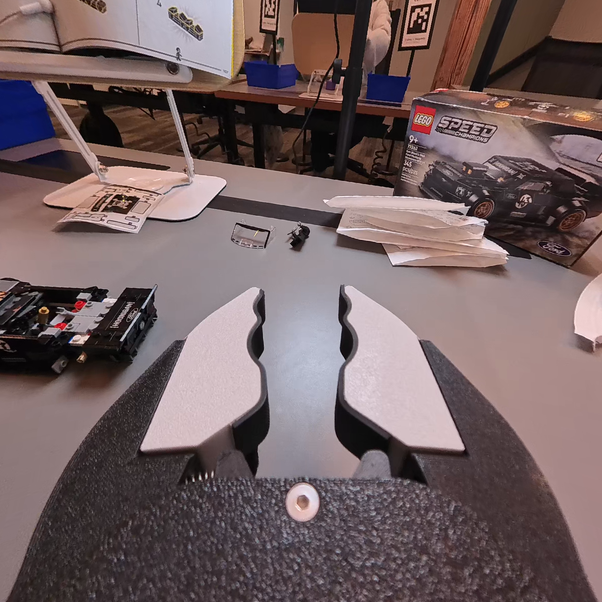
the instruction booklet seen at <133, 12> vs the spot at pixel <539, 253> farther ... spot at pixel <539, 253>
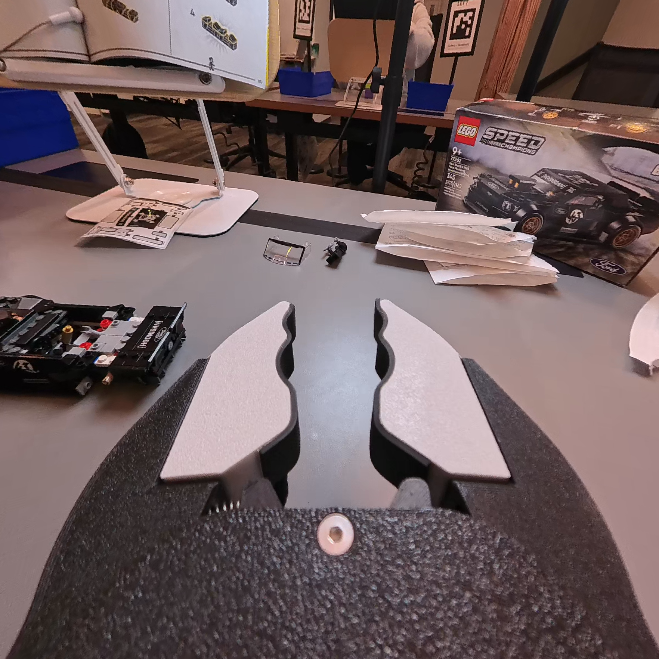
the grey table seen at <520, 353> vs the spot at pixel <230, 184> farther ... spot at pixel <230, 184>
